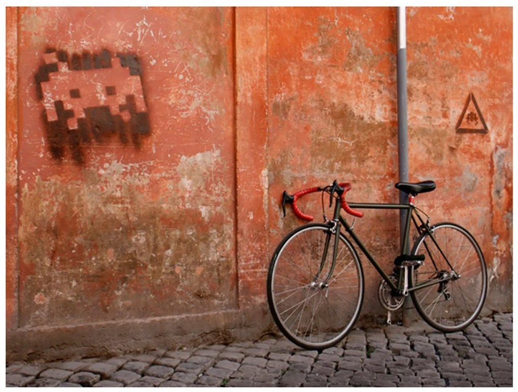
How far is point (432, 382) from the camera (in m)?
3.402
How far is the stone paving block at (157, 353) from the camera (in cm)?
393.9
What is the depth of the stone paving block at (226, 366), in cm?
370.7
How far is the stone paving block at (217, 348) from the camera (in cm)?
410.9
